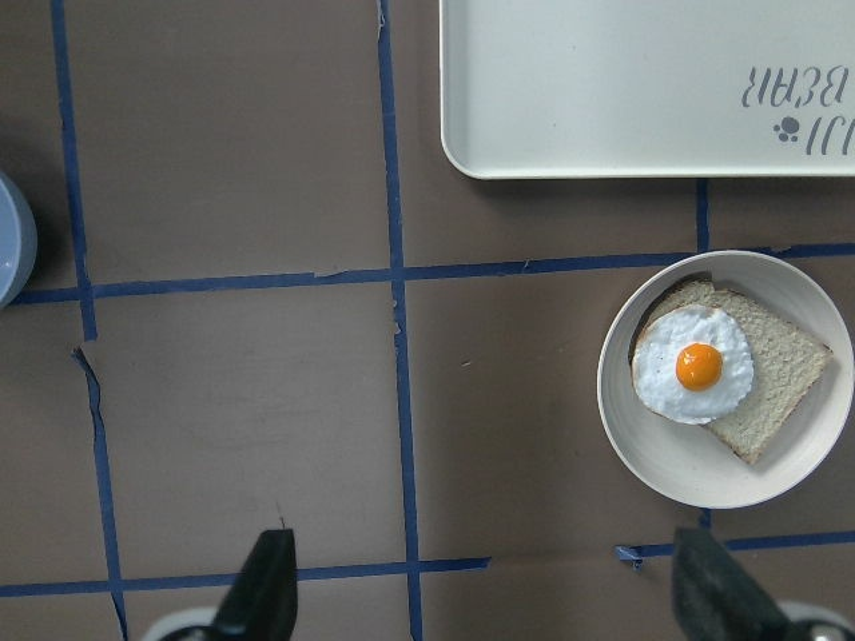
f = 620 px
Is the fried egg's width under 4.7 centimeters? Nope
Can you tell how far the bread is from the camera (cm)? No need to be exact. Number only. 47
